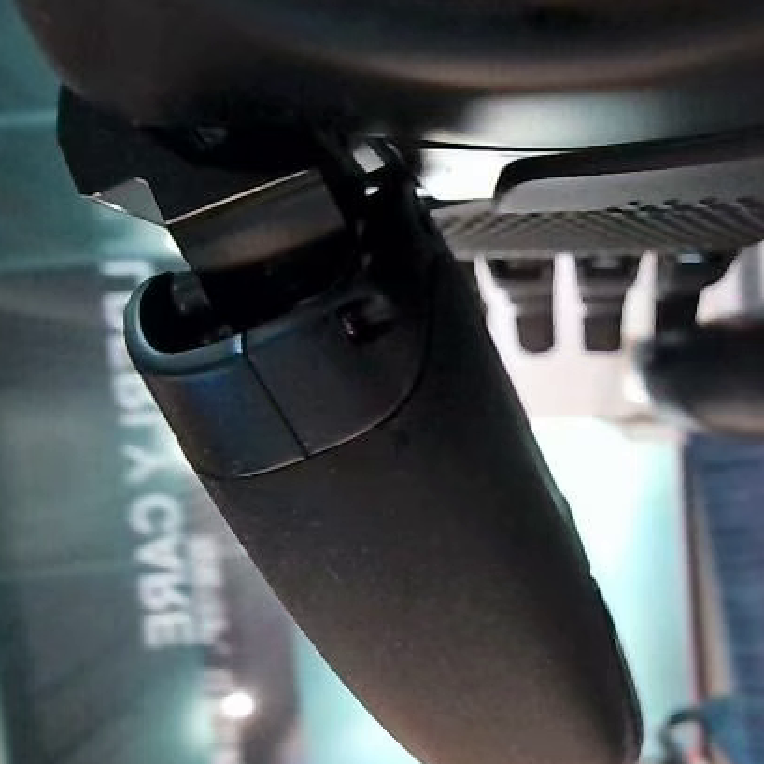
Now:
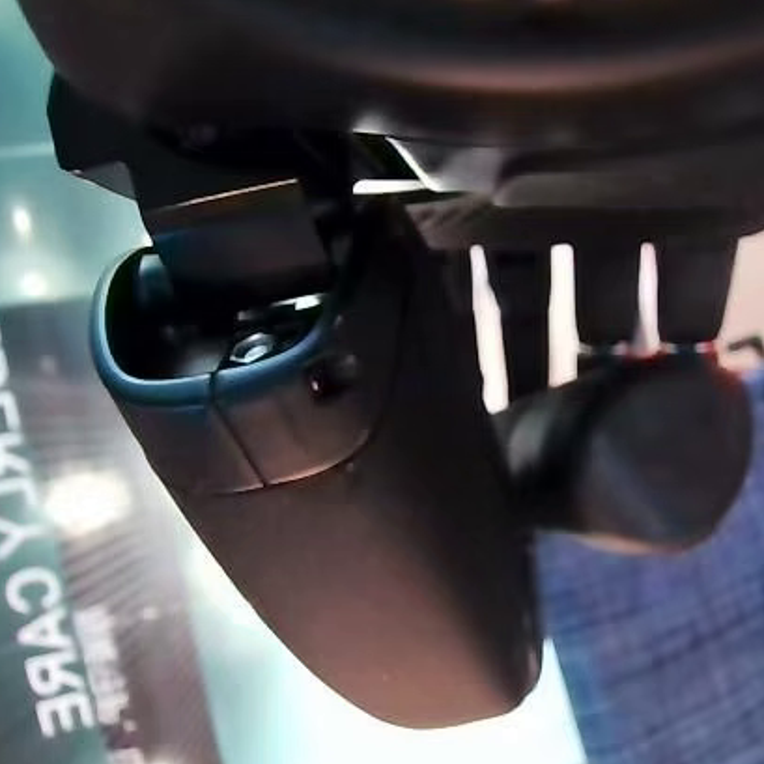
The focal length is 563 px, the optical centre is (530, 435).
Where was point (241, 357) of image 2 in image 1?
moved
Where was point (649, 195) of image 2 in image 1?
on the gripper
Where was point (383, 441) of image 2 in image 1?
on the gripper
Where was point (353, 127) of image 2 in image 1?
on the gripper
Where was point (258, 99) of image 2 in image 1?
on the gripper
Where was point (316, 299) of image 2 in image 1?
moved
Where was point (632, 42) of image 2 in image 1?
on the gripper
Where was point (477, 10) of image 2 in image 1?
on the gripper
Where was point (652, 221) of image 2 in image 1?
on the gripper
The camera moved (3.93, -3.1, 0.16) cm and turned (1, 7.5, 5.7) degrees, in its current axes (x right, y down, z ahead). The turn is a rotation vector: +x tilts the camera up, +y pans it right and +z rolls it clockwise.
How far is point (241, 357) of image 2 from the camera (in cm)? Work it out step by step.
Same point in image 1: it moved, so can't triangulate
Estimated depth ≈ 5.2 cm
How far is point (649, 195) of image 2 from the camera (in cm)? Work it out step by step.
Same point in image 1: it moves with the camera, so can't triangulate
Estimated depth ≈ 5.8 cm
